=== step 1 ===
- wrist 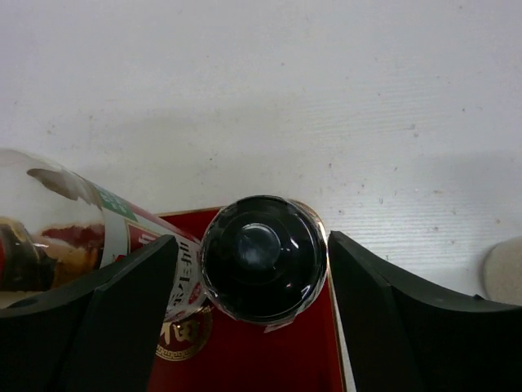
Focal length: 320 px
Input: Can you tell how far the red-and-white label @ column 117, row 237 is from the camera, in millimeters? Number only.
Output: 112
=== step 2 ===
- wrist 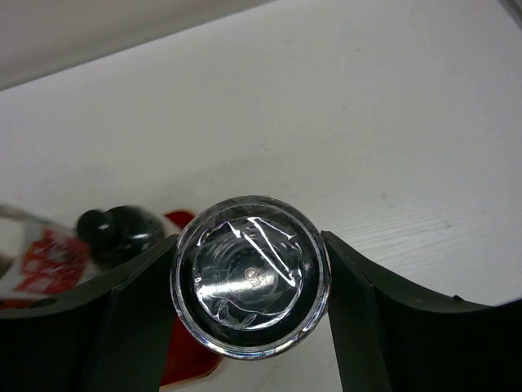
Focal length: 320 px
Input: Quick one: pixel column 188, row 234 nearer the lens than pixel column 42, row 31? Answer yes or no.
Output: yes
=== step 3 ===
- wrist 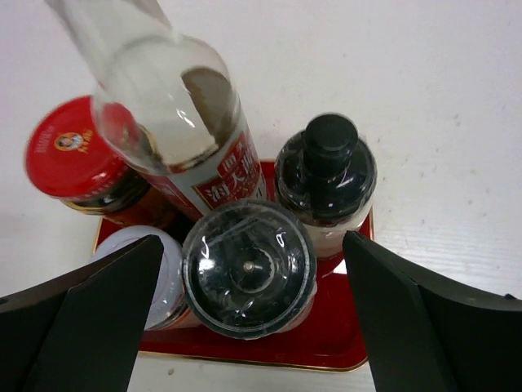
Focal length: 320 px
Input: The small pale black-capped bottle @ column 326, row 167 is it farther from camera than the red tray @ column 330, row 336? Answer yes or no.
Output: no
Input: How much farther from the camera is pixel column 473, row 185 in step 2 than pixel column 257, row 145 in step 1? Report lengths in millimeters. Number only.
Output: 42
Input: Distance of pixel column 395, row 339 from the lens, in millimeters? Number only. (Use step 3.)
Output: 92
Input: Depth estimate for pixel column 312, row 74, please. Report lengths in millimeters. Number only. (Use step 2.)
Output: 414
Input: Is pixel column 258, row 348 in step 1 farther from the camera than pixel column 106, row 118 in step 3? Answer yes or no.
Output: yes
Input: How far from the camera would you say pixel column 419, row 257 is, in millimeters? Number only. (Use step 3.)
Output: 262
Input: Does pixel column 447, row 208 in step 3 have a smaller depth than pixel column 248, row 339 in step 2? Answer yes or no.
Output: no
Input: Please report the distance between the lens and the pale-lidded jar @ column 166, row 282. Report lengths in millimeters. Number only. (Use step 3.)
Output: 179
